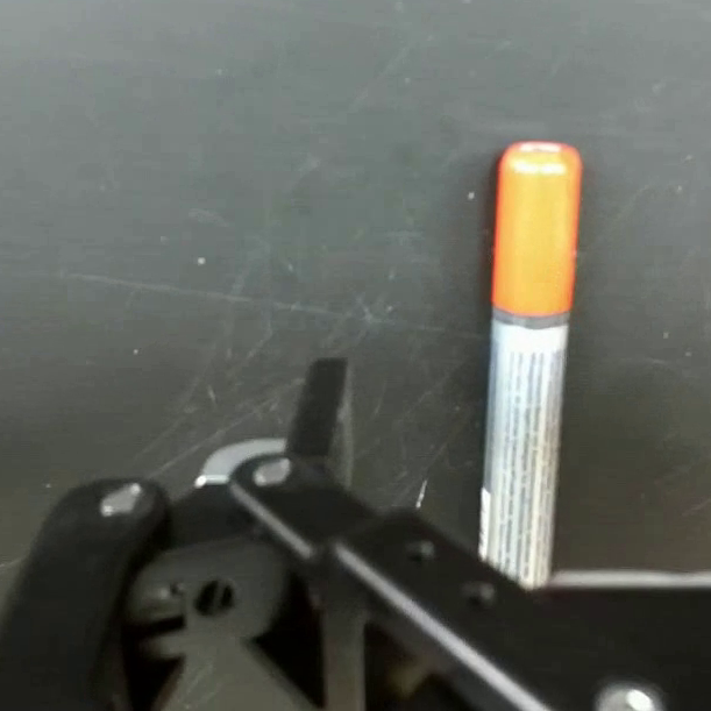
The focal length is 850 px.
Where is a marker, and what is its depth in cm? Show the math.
Pixel: (532, 218)
Opposite edges: (492, 360), (564, 365)
Size in the image = √((564 - 492)² + (365 - 360)²) = 72 px
True size ≈ 1.7 cm
Distance from the camera = focal length × true size / size in the image = 850 × 1.7 / 72 = 20.1 cm
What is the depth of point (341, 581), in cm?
9.2
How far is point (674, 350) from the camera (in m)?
0.217
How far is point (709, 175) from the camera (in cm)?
20.2
